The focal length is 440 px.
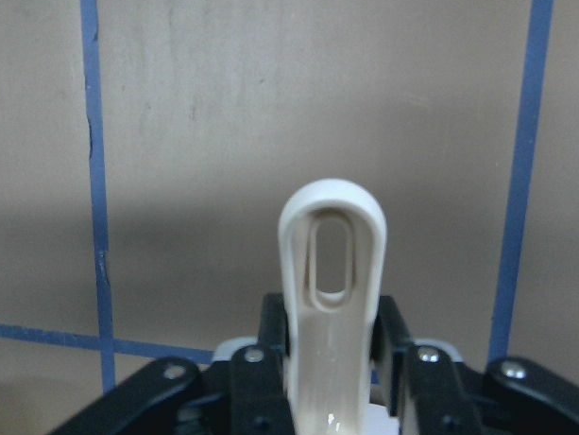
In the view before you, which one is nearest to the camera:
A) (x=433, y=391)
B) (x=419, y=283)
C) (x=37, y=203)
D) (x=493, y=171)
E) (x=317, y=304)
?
(x=433, y=391)

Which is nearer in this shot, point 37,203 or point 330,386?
point 330,386

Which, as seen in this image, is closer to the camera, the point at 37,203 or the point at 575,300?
the point at 575,300

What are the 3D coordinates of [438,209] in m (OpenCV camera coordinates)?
(0.082, -0.004, 0.238)

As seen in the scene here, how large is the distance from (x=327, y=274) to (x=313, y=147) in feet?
0.248

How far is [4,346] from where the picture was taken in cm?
30.6

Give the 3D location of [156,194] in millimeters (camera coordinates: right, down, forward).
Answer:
(-80, -14, 265)

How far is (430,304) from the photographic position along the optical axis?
249 millimetres

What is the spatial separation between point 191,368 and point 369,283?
0.204ft

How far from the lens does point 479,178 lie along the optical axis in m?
0.229

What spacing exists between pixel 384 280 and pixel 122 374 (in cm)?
18.5

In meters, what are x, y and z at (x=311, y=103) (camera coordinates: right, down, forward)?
(0.012, -0.062, 0.239)

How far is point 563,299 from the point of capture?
9.26 inches

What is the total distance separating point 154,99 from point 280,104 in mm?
76

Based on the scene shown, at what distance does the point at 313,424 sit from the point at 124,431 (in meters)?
0.097

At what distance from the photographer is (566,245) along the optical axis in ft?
0.748

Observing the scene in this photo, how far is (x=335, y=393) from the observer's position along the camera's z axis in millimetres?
162

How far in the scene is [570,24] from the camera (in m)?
0.211

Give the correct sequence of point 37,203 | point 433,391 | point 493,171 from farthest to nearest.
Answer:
point 37,203 → point 493,171 → point 433,391

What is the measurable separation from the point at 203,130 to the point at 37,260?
14.5 cm

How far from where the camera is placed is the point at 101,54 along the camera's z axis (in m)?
0.260

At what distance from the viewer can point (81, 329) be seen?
0.293 meters

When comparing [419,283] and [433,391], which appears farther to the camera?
[419,283]
